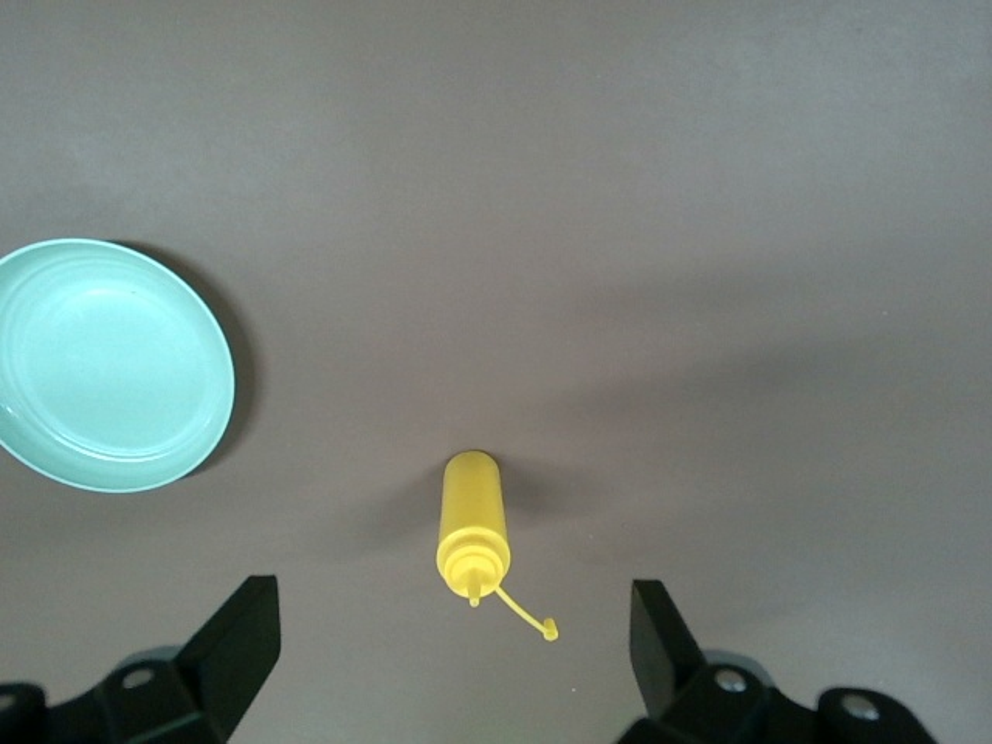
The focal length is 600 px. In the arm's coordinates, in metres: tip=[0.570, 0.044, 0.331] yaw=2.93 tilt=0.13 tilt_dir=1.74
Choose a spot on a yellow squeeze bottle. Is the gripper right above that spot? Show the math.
Yellow squeeze bottle: at (473, 546)
Going straight down, the gripper lands at: (461, 351)
Error right in the image ≈ 0.005 m
Error up in the image ≈ -0.099 m
Image right, in the arm's axes = (cos(yaw), sin(yaw)) = (cos(2.93), sin(2.93)) = (-0.978, 0.210)
Image up, in the arm's axes = (-sin(yaw), cos(yaw)) = (-0.210, -0.978)
Move = error right × image right + error up × image up = 0.005 × (-0.978, 0.210) + (-0.099) × (-0.210, -0.978) = (0.016, 0.098) m
Goal = tip + move = (0.570, 0.044) + (0.016, 0.098) = (0.586, 0.142) m
Distance to move = √(0.016² + 0.098²) = 0.099 m
Lined up (within 0.02 m)? 0.099 ≥ 0.02, so no
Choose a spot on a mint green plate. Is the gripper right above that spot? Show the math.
Mint green plate: at (115, 357)
Going straight down, the gripper lands at: (461, 351)
Error right in the image ≈ -0.271 m
Error up in the image ≈ 0.003 m
Image right, in the arm's axes = (cos(yaw), sin(yaw)) = (cos(2.93), sin(2.93)) = (-0.978, 0.210)
Image up, in the arm's axes = (-sin(yaw), cos(yaw)) = (-0.210, -0.978)
Move = error right × image right + error up × image up = -0.271 × (-0.978, 0.210) + 0.003 × (-0.210, -0.978) = (0.264, -0.060) m
Goal = tip + move = (0.570, 0.044) + (0.264, -0.060) = (0.834, -0.016) m
Distance to move = √(0.264² + (-0.060)²) = 0.271 m
Lined up (within 0.02 m)? 0.271 ≥ 0.02, so no
